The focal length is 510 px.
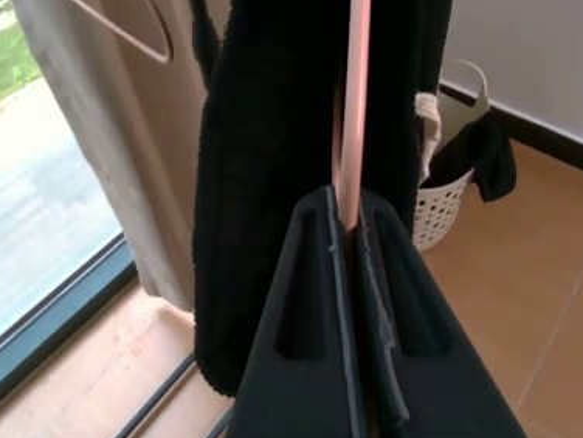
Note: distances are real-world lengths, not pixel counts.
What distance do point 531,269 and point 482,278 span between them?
0.141m

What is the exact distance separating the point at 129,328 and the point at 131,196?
0.485 meters

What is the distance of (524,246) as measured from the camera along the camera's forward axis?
4.640 ft

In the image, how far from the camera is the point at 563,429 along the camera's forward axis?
3.641 ft

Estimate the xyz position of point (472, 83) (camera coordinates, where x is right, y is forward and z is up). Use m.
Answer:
(0.486, 1.339, 0.365)

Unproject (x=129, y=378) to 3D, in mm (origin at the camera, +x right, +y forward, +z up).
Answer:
(-378, 1185, -372)

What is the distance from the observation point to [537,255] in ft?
4.559

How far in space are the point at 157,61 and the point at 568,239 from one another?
121.6cm

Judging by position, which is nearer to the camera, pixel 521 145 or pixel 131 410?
pixel 131 410

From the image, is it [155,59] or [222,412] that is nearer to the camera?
[155,59]

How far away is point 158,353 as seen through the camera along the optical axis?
122.0 cm

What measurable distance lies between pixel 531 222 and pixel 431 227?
1.282 feet

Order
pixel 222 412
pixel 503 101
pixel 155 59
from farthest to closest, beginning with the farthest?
pixel 503 101
pixel 222 412
pixel 155 59

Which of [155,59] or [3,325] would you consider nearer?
[155,59]

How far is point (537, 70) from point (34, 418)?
1641 mm

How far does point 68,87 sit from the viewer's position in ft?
2.452

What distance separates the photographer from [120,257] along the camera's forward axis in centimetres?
136.0

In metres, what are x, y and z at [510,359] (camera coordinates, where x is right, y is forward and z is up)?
(0.541, 1.214, -0.345)

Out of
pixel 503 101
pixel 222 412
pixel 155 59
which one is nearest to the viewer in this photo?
pixel 155 59

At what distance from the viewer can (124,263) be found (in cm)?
134.1

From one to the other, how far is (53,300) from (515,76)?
4.878 ft

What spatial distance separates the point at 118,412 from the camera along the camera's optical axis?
113.4 centimetres

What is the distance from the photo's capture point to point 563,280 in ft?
4.391
